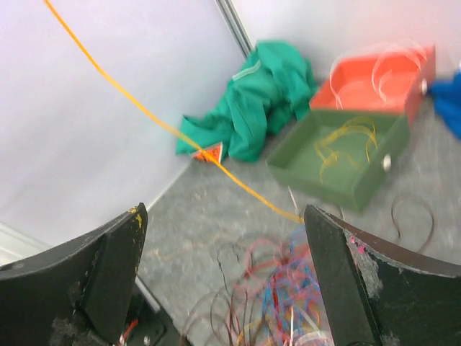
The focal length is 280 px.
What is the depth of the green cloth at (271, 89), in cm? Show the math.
Real size ≈ 30.1 cm
Edge pixels: (216, 143), (303, 58)
Size in pixels = √((303 - 216)² + (143 - 58)²) = 122 px
Depth = focal length × real size / size in pixels = 280 × 30.1 / 122 = 69.1 cm
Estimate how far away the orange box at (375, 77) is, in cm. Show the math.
Real size ≈ 20.8 cm
Edge pixels: (333, 71), (428, 86)
Size in pixels = √((428 - 333)² + (86 - 71)²) = 96 px
Depth = focal length × real size / size in pixels = 280 × 20.8 / 96 = 60.7 cm
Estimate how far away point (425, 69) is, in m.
0.543
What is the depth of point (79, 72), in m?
0.671
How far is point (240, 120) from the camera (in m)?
0.638
